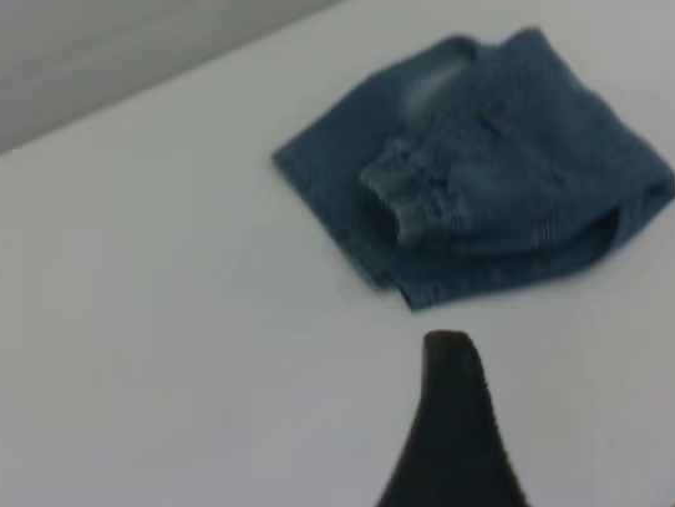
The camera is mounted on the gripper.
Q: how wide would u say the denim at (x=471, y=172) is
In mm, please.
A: 253 mm
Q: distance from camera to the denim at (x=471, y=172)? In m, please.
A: 0.617 m
